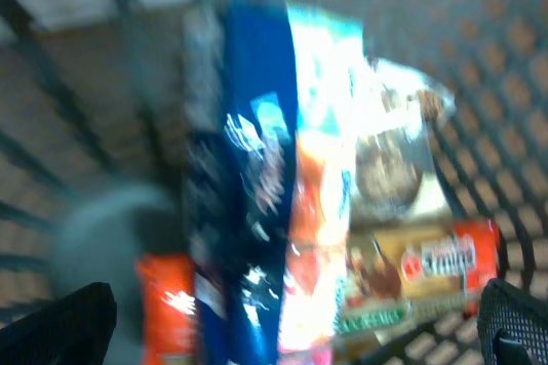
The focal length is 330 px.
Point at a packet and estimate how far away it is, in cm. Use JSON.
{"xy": [422, 268], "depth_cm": 24.5}
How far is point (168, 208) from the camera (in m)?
0.272
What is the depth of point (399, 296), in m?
0.237
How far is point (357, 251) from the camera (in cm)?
23.3
